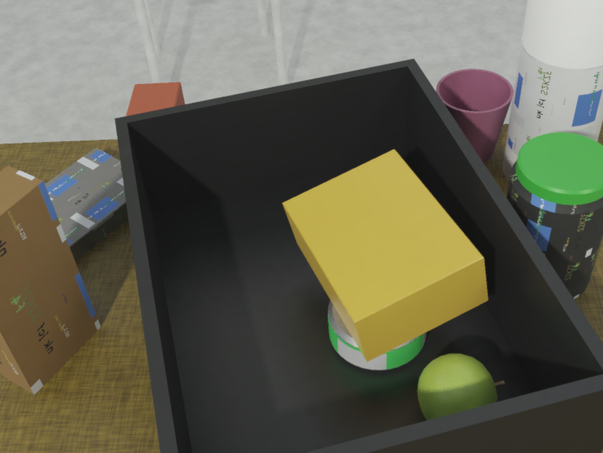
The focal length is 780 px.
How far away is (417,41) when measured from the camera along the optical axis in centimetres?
266.1

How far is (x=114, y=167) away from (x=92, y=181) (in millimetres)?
30

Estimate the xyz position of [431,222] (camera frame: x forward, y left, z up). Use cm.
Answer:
(63.1, -10.5, 0.3)

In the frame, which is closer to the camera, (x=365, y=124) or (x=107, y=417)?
(x=107, y=417)

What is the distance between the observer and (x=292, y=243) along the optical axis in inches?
30.53

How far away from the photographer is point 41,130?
2439 millimetres

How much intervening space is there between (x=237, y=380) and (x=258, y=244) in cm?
16.0

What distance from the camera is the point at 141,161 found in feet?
2.538

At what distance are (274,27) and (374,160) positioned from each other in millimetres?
1697

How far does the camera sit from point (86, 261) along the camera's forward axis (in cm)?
78.0

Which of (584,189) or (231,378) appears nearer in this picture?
(584,189)

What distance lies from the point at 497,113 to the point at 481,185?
0.545 ft

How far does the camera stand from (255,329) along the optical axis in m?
0.702

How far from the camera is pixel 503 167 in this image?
835 millimetres

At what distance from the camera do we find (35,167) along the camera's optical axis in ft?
2.923

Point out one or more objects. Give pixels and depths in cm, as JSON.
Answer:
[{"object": "cup", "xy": [477, 97], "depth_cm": 85.3}, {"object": "box", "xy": [387, 254], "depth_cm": 62.0}, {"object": "jar", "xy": [561, 201], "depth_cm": 61.6}]

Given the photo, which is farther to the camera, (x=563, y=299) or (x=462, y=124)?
(x=462, y=124)

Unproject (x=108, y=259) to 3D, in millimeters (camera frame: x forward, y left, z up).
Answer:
(781, 192, -33)
